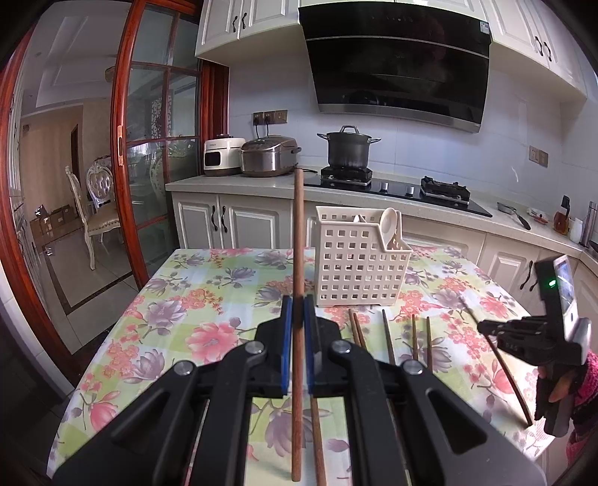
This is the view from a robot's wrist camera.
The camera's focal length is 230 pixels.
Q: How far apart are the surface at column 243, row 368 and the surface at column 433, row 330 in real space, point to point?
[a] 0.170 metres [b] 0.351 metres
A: b
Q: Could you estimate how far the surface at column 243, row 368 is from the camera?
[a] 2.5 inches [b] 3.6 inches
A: a
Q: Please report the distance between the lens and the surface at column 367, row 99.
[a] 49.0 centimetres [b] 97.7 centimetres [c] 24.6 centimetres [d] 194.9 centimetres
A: b
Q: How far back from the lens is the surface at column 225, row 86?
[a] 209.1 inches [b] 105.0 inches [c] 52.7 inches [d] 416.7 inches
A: c
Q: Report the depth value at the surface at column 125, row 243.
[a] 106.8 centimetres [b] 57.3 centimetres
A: a
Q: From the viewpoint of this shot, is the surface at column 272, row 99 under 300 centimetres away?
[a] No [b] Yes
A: b
